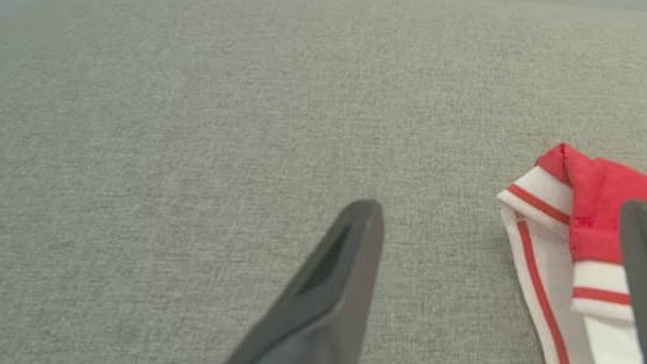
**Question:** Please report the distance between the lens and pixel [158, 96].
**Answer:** The depth is 32.9 centimetres.

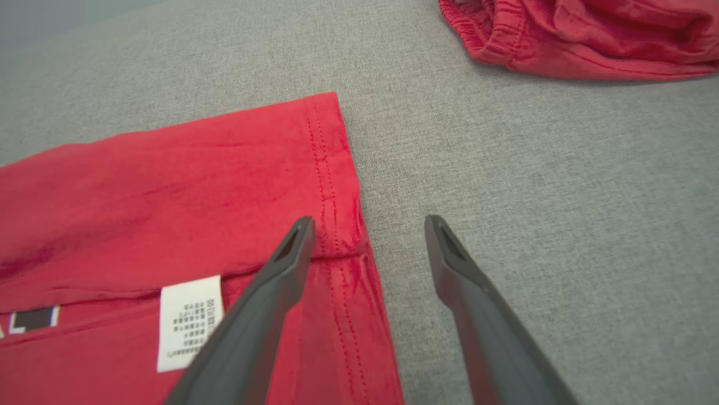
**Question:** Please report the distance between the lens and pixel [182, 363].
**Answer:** The depth is 10.0 centimetres.

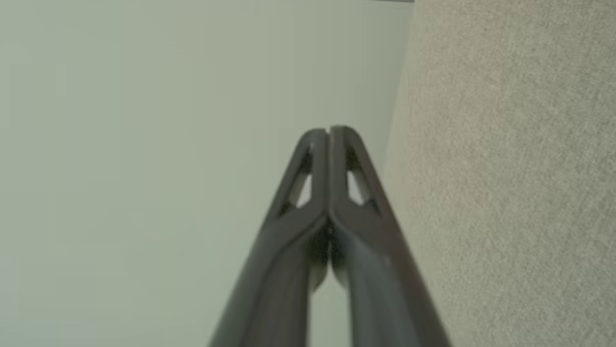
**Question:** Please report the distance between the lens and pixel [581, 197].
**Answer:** The depth is 19.8 centimetres.

